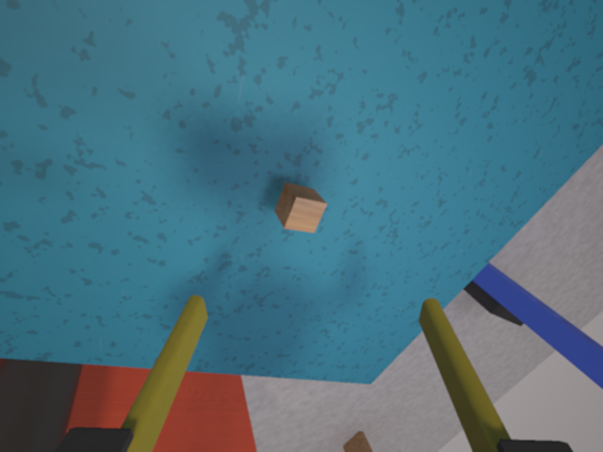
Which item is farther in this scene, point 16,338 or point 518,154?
point 518,154

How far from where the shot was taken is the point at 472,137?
0.851 feet

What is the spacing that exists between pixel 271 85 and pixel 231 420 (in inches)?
26.03

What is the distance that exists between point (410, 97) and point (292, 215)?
4.75 inches

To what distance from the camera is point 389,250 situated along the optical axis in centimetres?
30.0

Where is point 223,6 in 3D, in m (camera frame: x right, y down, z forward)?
(-0.039, -0.111, 0.154)

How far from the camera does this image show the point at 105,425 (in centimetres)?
48.8

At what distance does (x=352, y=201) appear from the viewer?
0.251 meters

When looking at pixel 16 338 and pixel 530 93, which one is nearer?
pixel 16 338

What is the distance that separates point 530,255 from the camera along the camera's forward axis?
80.37 inches

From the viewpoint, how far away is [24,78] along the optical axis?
142 mm

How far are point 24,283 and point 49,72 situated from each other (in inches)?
5.19

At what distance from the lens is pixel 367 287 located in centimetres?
32.0

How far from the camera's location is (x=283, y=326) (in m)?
0.304

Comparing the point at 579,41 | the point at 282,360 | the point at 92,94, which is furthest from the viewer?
the point at 282,360

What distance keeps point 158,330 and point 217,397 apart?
48.2cm

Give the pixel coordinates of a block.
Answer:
[300, 208]

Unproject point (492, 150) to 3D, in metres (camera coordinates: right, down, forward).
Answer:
(0.174, -0.069, 0.276)
